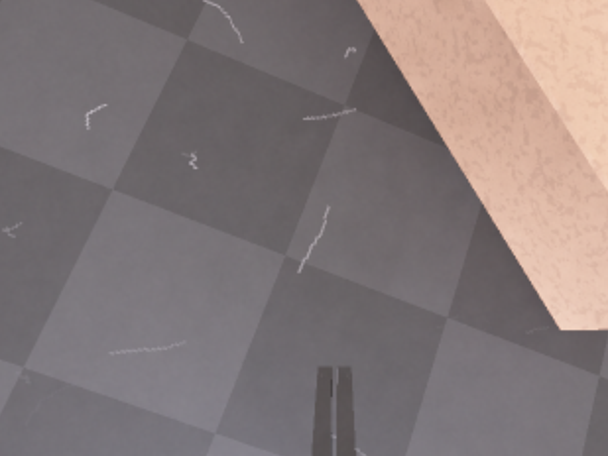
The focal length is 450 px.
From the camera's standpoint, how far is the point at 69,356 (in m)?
0.118

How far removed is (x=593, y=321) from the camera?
113mm

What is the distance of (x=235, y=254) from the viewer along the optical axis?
0.128 meters

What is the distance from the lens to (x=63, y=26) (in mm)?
140

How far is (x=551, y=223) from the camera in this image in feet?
0.366

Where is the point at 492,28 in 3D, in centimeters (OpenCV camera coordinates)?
(4.3, -4.4, 10.2)

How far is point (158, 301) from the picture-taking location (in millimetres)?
123

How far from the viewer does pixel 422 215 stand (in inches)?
5.29

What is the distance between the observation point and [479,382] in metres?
0.124

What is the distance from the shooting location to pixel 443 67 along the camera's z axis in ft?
0.407
